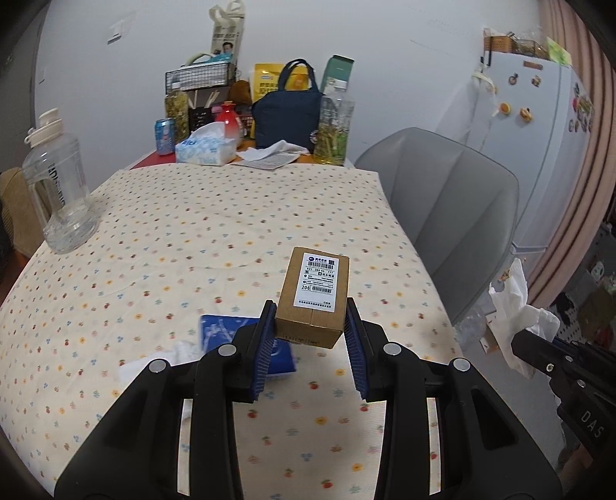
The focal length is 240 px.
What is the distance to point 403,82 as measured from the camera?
2.596 feet

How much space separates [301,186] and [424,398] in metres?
0.43

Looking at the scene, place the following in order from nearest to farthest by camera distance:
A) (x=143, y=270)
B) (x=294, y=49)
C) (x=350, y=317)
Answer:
(x=350, y=317)
(x=143, y=270)
(x=294, y=49)

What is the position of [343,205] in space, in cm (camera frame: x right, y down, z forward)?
(6.3, -7.2, 41.4)

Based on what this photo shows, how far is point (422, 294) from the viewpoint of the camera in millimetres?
262

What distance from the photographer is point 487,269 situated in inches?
14.72

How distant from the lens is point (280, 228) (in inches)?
13.25

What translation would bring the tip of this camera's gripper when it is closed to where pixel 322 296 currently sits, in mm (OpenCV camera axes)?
(7, -11, -20)

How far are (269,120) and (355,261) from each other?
498 millimetres

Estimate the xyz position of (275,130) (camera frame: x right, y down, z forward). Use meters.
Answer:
(-0.089, -0.324, 0.601)

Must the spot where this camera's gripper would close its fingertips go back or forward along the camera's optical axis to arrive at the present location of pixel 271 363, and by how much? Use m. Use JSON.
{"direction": "forward", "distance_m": 0.035}

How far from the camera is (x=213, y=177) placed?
18.05 inches

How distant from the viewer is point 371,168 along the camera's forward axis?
1.986ft

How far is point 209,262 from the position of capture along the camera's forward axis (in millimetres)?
265

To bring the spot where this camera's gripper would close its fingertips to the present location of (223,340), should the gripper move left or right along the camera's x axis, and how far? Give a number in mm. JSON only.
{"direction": "left", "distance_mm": 63}

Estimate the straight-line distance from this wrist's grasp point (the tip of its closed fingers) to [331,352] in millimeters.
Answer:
91

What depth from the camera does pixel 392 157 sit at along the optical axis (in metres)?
0.59

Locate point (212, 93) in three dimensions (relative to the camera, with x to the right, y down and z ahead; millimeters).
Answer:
(-341, -548, 667)

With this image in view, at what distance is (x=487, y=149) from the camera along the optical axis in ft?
2.64

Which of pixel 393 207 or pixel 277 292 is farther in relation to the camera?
pixel 393 207

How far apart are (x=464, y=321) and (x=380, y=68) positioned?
1.15 m

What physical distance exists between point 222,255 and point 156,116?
93.3cm

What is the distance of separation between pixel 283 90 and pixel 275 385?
683mm

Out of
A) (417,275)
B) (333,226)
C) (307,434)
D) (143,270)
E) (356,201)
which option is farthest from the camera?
(356,201)

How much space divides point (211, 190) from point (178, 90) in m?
0.51

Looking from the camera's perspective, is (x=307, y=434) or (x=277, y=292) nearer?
(x=307, y=434)
